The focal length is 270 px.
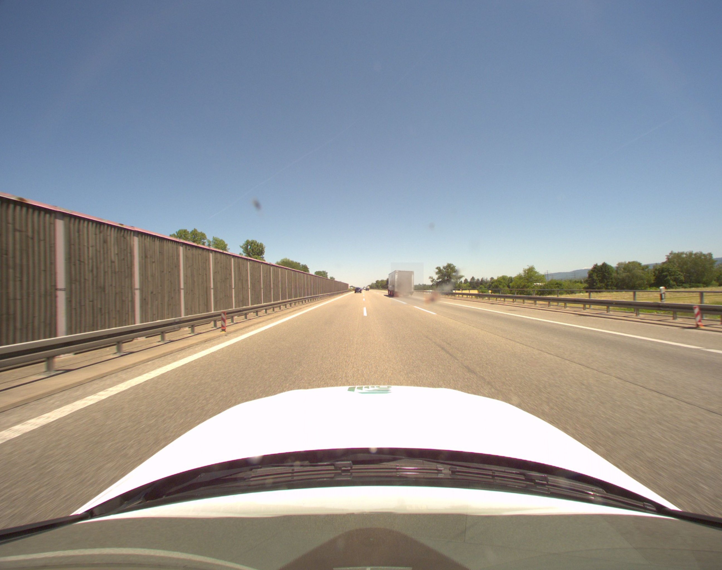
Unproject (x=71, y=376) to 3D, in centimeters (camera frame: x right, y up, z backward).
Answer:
(-501, -156, -460)

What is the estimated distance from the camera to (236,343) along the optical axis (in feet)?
24.9

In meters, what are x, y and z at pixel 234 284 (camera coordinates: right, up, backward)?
(-6.91, -0.08, -14.25)

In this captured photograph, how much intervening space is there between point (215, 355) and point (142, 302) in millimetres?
4112

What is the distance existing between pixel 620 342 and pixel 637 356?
5.73ft

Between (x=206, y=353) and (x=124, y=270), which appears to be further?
(x=124, y=270)

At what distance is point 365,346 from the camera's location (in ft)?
22.5

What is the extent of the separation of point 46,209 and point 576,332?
45.5 ft

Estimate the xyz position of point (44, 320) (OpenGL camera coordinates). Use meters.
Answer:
(-6.80, -0.77, -5.72)

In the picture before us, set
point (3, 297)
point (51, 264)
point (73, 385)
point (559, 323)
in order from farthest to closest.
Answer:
1. point (559, 323)
2. point (51, 264)
3. point (3, 297)
4. point (73, 385)

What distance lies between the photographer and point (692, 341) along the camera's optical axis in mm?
6832

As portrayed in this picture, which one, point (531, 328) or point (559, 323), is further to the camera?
point (559, 323)

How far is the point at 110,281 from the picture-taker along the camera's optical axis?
7261mm

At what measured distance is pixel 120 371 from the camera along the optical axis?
5104 millimetres

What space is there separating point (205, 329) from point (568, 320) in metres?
14.5

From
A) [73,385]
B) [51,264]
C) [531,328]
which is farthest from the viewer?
[531,328]

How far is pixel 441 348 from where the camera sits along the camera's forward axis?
6.37 metres

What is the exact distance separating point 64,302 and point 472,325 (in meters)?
11.5

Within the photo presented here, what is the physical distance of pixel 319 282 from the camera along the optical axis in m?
41.1

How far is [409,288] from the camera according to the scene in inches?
1452

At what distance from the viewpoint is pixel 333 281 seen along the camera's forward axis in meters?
60.2

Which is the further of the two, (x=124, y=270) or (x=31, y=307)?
(x=124, y=270)

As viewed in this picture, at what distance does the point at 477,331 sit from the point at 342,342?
14.4 ft
